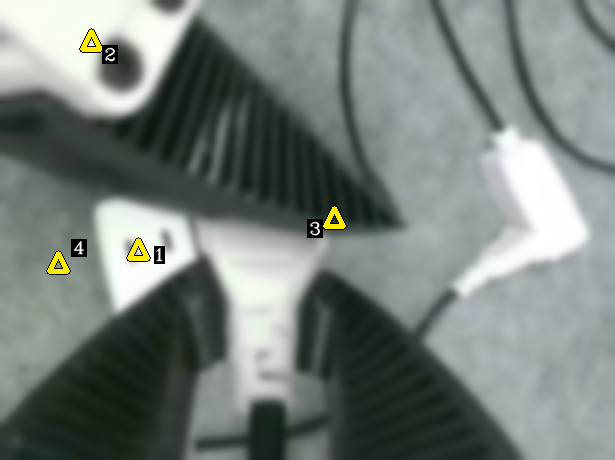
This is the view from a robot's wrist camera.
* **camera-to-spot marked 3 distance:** 125mm
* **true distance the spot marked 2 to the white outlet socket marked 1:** 159mm
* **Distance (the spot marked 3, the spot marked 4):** 142mm
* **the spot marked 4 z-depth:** 235mm
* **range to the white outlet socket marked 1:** 224mm
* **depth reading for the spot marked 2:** 71mm
